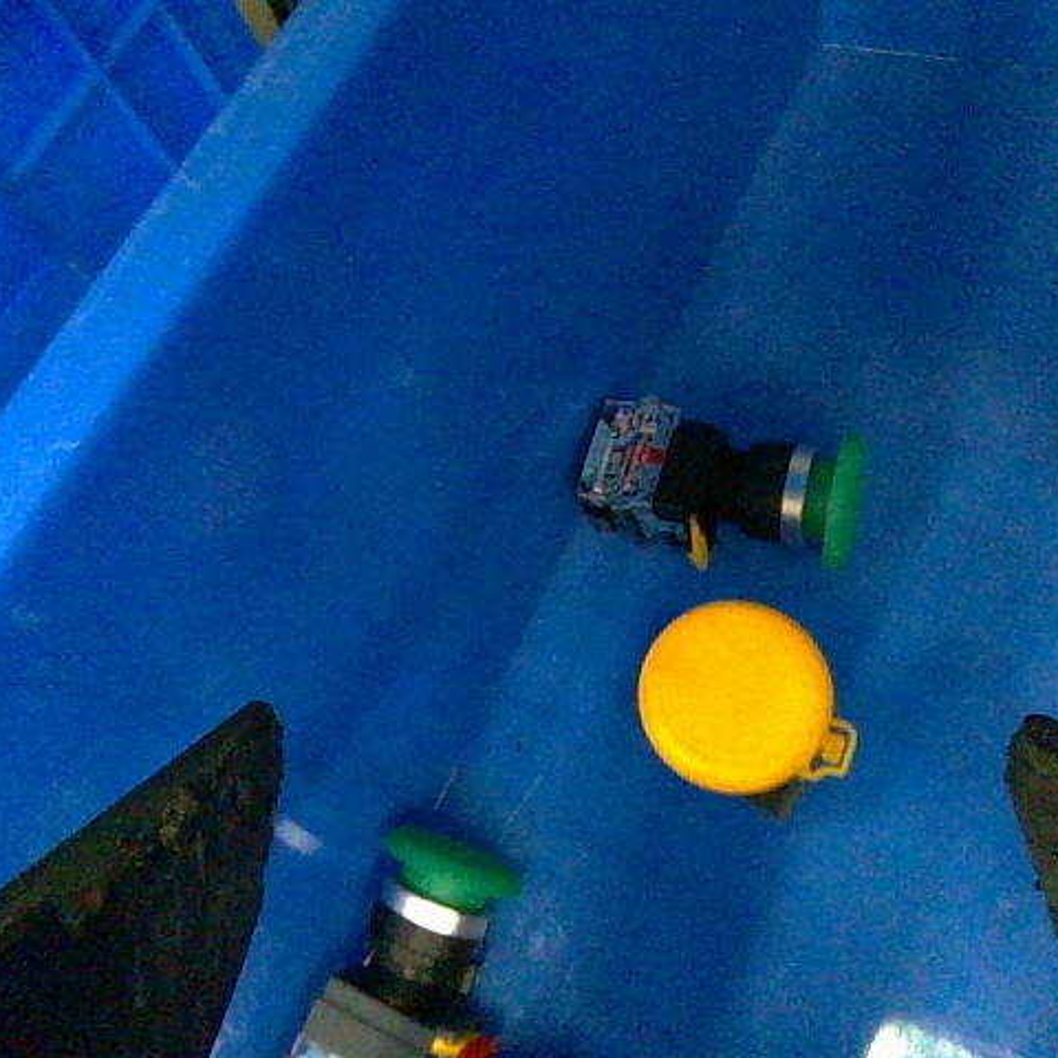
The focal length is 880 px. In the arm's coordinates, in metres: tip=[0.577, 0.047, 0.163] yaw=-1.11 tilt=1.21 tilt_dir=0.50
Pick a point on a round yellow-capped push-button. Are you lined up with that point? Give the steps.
Round yellow-capped push-button: at (739, 695)
Where the gripper would land if lowered vertically: (634, 1014)
Error right in the image ≈ 0.026 m
Error up in the image ≈ 0.050 m
Image right, in the arm's axes = (cos(yaw), sin(yaw)) = (cos(-1.11), sin(-1.11)) = (0.445, -0.896)
Image up, in the arm's axes = (-sin(yaw), cos(yaw)) = (0.896, 0.445)
Move = error right × image right + error up × image up = 0.026 × (0.445, -0.896) + 0.050 × (0.896, 0.445) = (0.056, -0.001) m
New position = tip + move = (0.577, 0.047) + (0.056, -0.001) = (0.633, 0.046) m
Length of the move = √(0.056² + (-0.001)²) = 0.056 m
Lined up (within 0.02 m)? 0.056 ≥ 0.02, so no
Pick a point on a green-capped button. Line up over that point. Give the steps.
Green-capped button: at (735, 477)
Where the gripper would land if lowered vertically: (634, 1014)
Error right in the image ≈ 0.034 m
Error up in the image ≈ 0.122 m
Image right, in the arm's axes = (cos(yaw), sin(yaw)) = (cos(-1.11), sin(-1.11)) = (0.445, -0.896)
Image up, in the arm's axes = (-sin(yaw), cos(yaw)) = (0.896, 0.445)
Move = error right × image right + error up × image up = 0.034 × (0.445, -0.896) + 0.122 × (0.896, 0.445) = (0.124, 0.024) m
New position = tip + move = (0.577, 0.047) + (0.124, 0.024) = (0.701, 0.071) m
Length of the move = √(0.124² + 0.024²) = 0.126 m
Lined up to begin with (within 0.02 m)? 0.126 ≥ 0.02, so no
